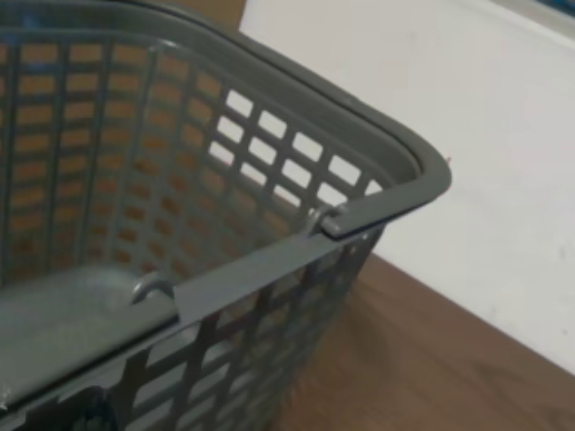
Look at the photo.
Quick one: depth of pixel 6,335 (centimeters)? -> 48.6 cm
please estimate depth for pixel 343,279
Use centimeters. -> 34.7 cm
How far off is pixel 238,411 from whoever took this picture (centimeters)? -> 36.4 cm
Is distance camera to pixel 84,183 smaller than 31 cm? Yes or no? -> No
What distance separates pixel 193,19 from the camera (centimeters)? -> 48.0 cm
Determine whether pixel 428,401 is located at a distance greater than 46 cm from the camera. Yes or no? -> Yes
